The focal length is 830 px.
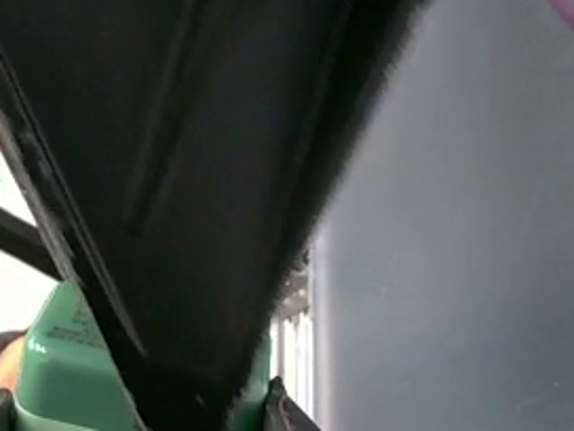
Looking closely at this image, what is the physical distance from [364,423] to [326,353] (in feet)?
0.286

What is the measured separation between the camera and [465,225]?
0.589 metres

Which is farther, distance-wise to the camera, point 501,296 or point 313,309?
point 313,309

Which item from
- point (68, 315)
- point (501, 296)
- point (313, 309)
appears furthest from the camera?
point (313, 309)

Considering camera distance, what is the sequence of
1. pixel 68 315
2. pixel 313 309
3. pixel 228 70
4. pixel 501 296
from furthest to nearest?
pixel 313 309 → pixel 501 296 → pixel 68 315 → pixel 228 70

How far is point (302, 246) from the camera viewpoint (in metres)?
0.118

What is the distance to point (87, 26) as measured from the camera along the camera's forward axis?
10.5cm

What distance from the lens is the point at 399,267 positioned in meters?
0.647

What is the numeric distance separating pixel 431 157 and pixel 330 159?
1.761 feet

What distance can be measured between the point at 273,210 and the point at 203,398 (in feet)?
0.096

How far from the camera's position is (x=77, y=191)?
109 millimetres

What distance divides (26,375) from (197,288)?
3.6 cm

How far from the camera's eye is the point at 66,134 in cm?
10.7

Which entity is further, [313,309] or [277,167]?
[313,309]

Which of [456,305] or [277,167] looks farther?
[456,305]

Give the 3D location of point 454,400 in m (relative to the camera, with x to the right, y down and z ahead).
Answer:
(0.110, 0.123, 0.562)

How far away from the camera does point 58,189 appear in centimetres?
10.5

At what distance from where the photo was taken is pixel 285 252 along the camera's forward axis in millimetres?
118

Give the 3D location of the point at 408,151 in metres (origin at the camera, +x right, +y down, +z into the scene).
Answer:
(0.091, -0.048, 0.667)

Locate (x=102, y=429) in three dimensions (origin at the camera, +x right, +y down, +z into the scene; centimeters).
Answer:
(-3.0, 3.5, 13.0)

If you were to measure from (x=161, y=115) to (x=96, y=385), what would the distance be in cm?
4.6

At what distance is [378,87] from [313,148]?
0.039 ft

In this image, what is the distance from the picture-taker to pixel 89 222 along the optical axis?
110mm
